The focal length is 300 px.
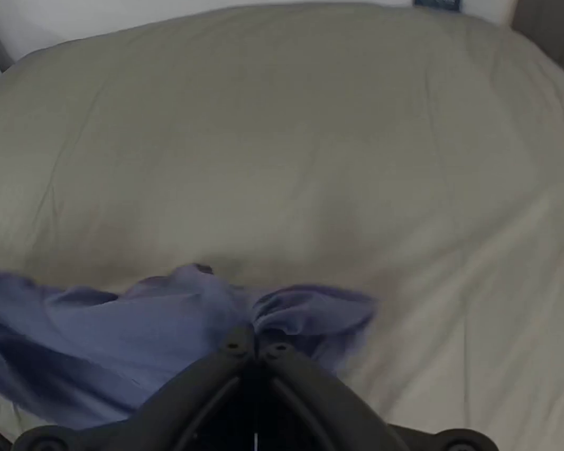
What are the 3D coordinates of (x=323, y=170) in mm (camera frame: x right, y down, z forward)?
(54, -72, 386)

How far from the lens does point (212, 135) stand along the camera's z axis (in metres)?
0.437

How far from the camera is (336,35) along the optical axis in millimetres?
601

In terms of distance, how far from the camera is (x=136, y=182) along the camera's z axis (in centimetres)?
39.7

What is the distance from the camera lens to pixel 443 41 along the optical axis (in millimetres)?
571

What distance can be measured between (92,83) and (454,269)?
82.2 cm

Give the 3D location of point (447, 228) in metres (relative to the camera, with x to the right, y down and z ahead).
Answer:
(0.199, 0.007, 0.329)

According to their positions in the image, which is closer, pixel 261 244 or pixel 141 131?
pixel 261 244

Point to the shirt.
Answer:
(59, 331)

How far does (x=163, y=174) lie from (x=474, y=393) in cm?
46.8

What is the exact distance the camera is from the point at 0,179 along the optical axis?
0.438 m

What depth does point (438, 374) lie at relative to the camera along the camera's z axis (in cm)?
25.0

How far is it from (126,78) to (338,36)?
504 millimetres

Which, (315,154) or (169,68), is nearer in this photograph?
(315,154)

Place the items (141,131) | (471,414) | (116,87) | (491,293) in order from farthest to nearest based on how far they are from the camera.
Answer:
(116,87), (141,131), (491,293), (471,414)

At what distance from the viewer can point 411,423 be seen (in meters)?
0.229

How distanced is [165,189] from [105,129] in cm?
22.9

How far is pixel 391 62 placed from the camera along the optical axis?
0.521 meters
